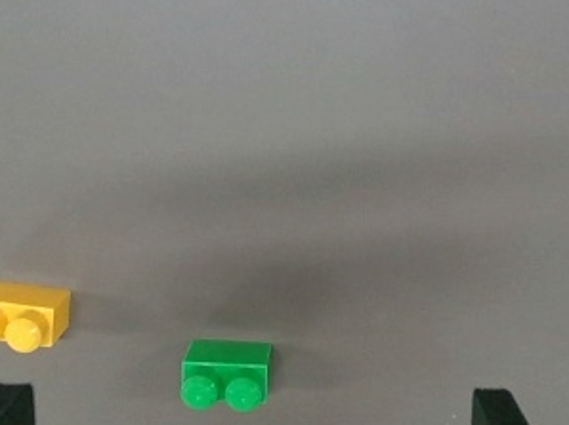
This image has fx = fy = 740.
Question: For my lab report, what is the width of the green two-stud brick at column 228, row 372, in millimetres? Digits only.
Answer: 63

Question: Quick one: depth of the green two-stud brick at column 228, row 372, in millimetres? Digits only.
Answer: 538

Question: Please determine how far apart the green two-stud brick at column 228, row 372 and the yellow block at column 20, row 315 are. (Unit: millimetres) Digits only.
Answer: 156

